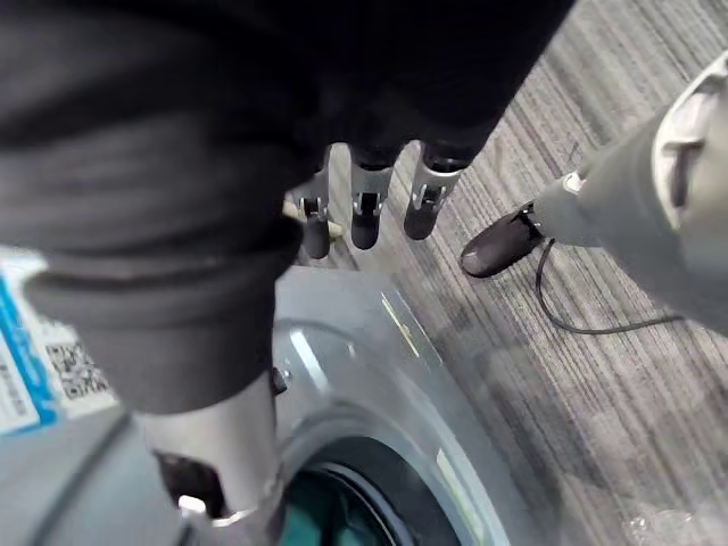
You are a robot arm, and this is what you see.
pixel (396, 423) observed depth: 31 cm
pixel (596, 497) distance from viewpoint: 50 cm
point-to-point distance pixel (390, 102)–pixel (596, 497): 66 cm
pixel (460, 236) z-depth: 56 cm
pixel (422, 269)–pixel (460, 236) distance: 8 cm
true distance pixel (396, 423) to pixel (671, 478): 46 cm
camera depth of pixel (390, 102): 7 cm
